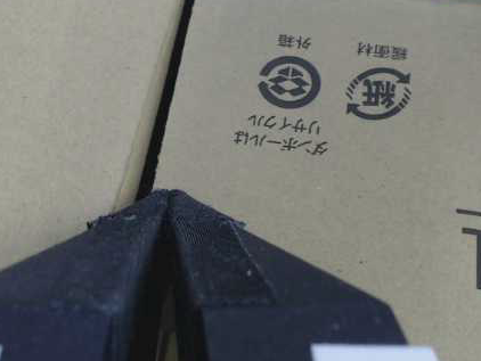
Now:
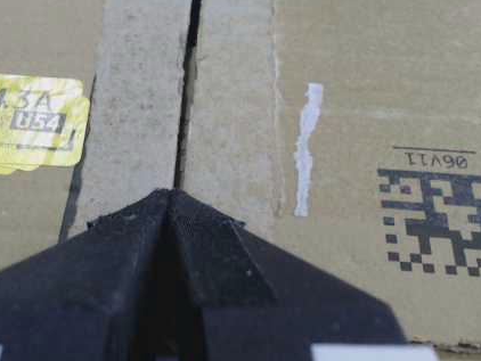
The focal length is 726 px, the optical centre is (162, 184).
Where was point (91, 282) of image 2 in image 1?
on the gripper
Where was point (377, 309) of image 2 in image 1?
on the gripper
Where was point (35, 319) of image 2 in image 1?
on the gripper
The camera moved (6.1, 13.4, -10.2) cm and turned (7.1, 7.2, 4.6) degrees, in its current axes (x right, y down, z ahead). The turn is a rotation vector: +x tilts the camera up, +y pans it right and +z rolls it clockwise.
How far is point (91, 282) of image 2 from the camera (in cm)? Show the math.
Same point in image 1: it moves with the camera, so can't triangulate
Depth ~ 9.0 cm
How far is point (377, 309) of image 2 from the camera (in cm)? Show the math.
Same point in image 1: it moves with the camera, so can't triangulate
Depth ~ 8.0 cm
